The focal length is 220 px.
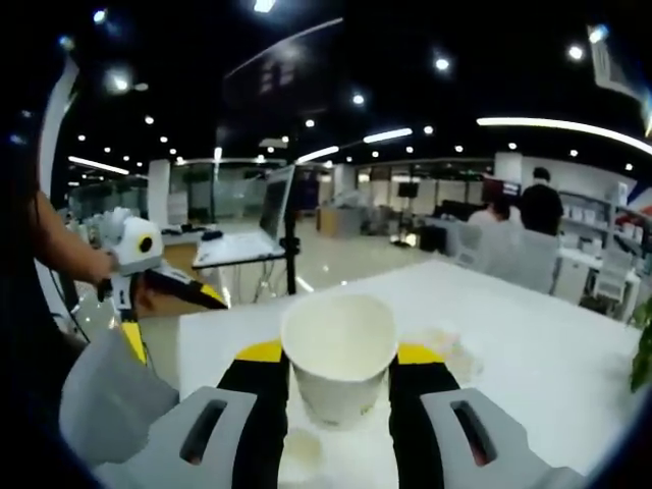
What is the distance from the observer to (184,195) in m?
5.727

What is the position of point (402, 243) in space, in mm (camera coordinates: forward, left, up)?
(5091, -1625, 89)

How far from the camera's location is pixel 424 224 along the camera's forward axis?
14.702 ft

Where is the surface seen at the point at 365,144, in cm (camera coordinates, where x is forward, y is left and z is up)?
(538.6, -79.4, 282.6)

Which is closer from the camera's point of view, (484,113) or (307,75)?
(307,75)

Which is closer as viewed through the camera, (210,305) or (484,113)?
(210,305)

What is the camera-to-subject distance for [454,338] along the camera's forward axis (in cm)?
33.2

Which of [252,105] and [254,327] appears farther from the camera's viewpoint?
[252,105]

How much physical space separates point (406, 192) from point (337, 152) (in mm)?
2410

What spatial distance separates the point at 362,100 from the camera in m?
2.626

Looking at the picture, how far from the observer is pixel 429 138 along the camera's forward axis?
4859 mm

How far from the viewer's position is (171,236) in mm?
1505

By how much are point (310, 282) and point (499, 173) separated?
15.683 feet

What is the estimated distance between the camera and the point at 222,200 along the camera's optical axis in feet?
19.895

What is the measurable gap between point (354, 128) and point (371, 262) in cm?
315.4

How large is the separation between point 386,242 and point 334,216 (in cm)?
149.1

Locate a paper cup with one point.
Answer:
(338, 356)

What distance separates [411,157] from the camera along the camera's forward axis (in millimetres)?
5357
